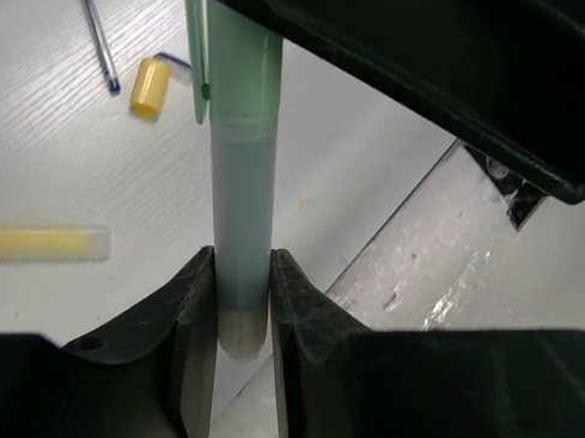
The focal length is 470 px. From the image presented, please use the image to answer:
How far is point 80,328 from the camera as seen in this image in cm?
33.2

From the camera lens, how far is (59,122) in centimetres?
33.5

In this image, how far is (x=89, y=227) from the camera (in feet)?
1.111

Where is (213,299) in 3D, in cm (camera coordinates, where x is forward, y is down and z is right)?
(9.7, 1.7, -1.6)

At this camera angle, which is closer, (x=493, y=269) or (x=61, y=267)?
(x=61, y=267)

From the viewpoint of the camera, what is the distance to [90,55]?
0.348 metres

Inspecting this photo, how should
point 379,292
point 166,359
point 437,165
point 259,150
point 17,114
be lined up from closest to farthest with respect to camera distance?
1. point 166,359
2. point 259,150
3. point 17,114
4. point 379,292
5. point 437,165

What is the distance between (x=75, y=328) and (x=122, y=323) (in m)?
0.285

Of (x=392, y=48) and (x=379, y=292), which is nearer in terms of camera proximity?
(x=392, y=48)

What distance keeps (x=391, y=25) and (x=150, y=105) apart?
30.3cm

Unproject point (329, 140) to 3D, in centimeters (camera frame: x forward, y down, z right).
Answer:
(42.6, -7.1, 3.3)

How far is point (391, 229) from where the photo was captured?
444 millimetres

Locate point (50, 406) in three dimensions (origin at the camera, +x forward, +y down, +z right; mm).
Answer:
(32, 13, -17)

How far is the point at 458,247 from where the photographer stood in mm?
473

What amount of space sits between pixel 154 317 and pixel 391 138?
39.7cm

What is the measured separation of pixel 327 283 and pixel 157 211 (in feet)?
0.521

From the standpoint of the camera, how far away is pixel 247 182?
0.103 metres

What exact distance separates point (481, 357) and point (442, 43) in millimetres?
62

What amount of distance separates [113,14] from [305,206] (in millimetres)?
222

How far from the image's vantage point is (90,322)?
0.335 meters

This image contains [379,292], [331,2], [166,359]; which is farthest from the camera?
[379,292]

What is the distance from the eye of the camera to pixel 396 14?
7.8cm

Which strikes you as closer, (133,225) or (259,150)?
(259,150)
